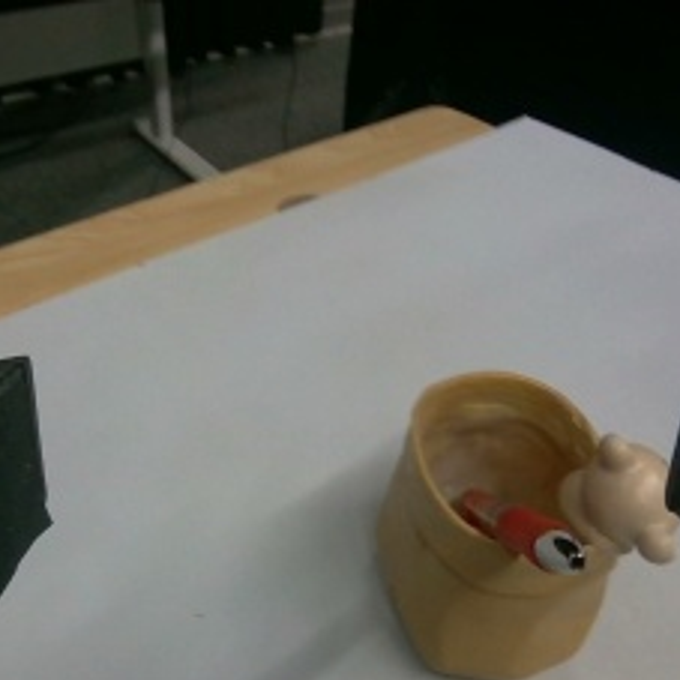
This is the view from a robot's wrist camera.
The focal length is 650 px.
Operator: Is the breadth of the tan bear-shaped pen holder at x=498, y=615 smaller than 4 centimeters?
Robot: nope
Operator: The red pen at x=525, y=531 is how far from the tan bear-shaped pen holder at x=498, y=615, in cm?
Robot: about 4.6 centimeters
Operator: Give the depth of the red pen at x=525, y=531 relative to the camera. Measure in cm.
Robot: about 16.8 centimeters
